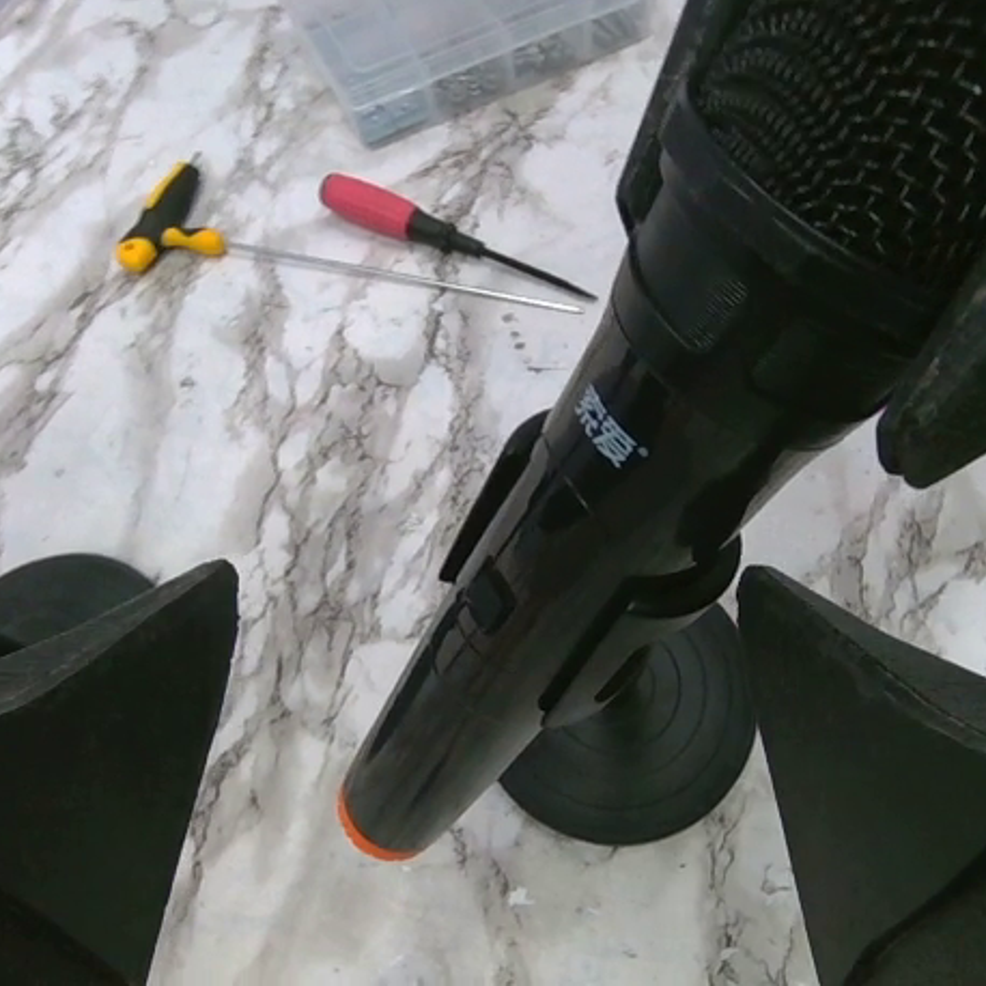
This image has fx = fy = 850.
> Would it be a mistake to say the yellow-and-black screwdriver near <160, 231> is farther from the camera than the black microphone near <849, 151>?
No
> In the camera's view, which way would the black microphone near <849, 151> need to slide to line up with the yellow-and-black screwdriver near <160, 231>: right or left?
Left
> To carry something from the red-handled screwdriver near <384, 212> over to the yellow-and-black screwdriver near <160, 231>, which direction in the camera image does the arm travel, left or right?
Left
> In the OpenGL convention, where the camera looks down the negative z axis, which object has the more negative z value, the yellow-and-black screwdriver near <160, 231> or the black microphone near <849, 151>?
The yellow-and-black screwdriver
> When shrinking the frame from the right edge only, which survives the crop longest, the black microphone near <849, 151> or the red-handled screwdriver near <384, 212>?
The red-handled screwdriver
